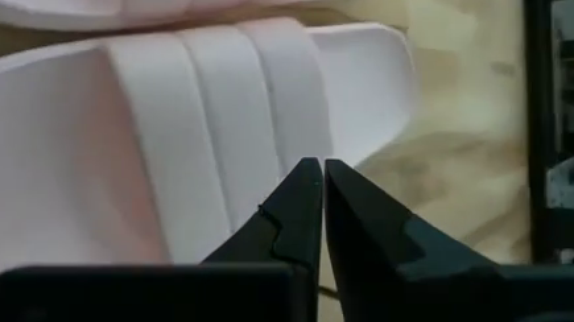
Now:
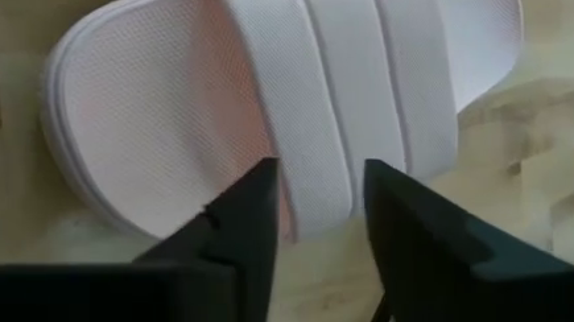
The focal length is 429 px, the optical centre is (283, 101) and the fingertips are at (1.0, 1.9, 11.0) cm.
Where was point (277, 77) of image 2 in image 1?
[162, 138]
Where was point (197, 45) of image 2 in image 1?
[86, 103]
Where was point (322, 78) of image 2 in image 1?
[207, 139]
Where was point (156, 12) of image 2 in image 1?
[45, 71]
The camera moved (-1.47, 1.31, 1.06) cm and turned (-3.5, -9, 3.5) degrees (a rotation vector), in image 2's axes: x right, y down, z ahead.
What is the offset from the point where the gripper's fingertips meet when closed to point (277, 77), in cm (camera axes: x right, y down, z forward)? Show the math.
Match in image 1: (162, 138)
Lens distortion: small
Without the rotation = (162, 138) rotated by (3.5, 9, -3.5) degrees = (234, 116)
Disparity in x = 234 − 277 = -43 px
Pixels from centre = 234 − 283 = -49 px
Depth = (focal length × move right − pixels from centre × move ahead) / disparity = (429 × (-1.47) − (-49) × 1.06) / (-43) = (-630.63 − (-51.94)) / (-43) = -578.69 / (-43) = 13.5 cm
Right of the camera = (x − centre x) × depth / focal length = (277 − 283) × 13.5 / 429 = -0.2 cm
Down from the camera = (y − centre y) × depth / focal length = (77 − 101) × 13.5 / 429 = -0.8 cm
Offset = (right, down, depth) − fingertips = (-0.2, -0.8, 13.5) − (1.0, 1.9, 11.0) = (-1.2, -2.7, 2.5) cm
Between the fingers? no
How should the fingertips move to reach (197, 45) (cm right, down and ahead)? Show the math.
Match in image 1: (86, 103)
Lens distortion: small
Without the rotation = (86, 103) rotated by (3.5, 9, -3.5) degrees = (162, 87)
Disparity in y = 87 − 45 = 42 px
Pixels from centre = 87 − 101 = -14 px
Depth = (focal length × move down − pixels from centre × move ahead) / disparity = (429 × 1.31 − (-14) × 1.06) / 42 = (561.99 − (-14.84)) / 42 = 576.83 / 42 = 13.7 cm
Right of the camera = (x − centre x) × depth / focal length = (197 − 283) × 13.7 / 429 = -2.7 cm
Down from the camera = (y − centre y) × depth / focal length = (45 − 101) × 13.7 / 429 = -1.8 cm
Offset = (right, down, depth) − fingertips = (-2.7, -1.8, 13.7) − (1.0, 1.9, 11.0) = (-3.7, -3.7, 2.7) cm
Between the fingers? no
